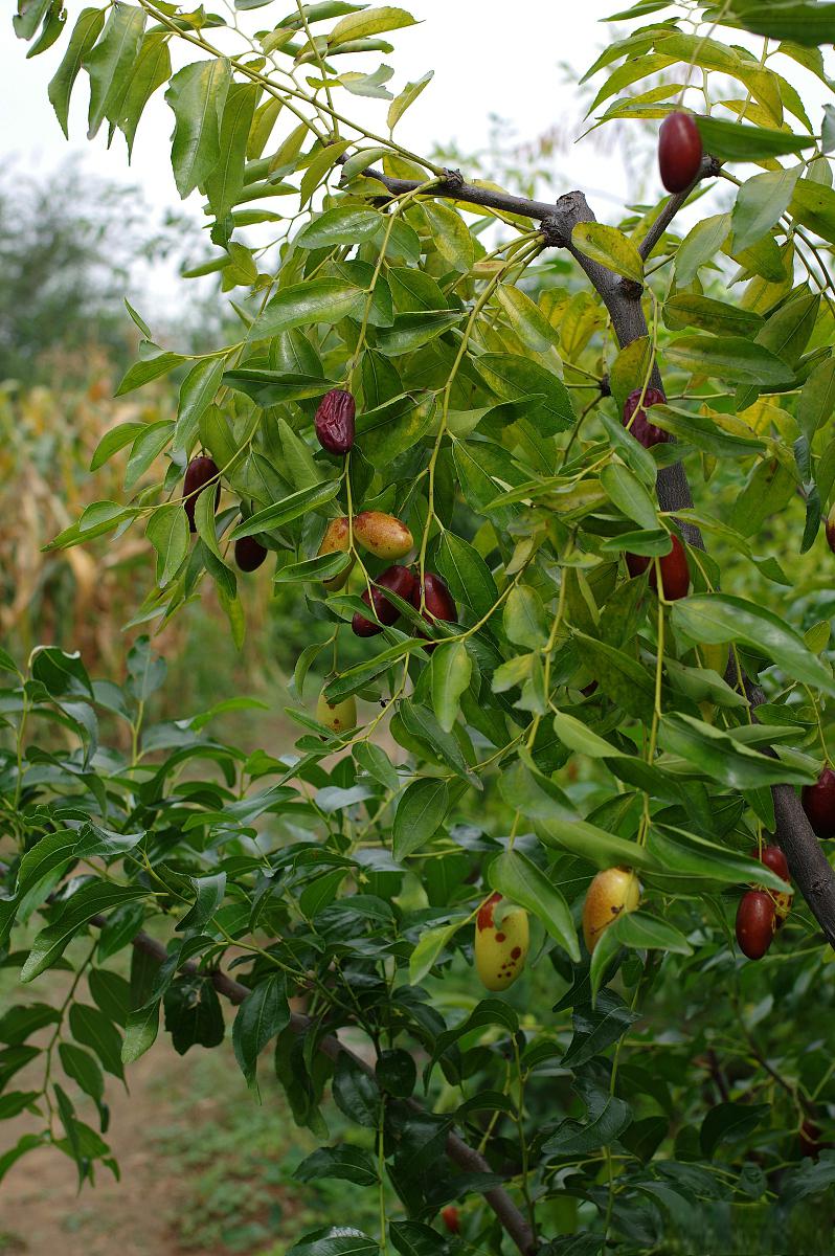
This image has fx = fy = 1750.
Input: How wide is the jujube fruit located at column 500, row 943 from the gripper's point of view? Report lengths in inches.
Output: 0.7in
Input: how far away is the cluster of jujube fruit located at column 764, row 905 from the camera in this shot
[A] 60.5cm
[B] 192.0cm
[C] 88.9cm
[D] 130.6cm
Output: A
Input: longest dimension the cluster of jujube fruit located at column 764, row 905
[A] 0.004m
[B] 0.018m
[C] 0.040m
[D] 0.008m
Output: C
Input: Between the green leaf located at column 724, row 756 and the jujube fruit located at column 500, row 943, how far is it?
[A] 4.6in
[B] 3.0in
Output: A
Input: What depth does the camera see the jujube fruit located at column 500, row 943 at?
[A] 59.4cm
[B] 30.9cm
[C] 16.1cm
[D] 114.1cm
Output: A
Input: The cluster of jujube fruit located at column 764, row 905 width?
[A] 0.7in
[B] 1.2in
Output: A
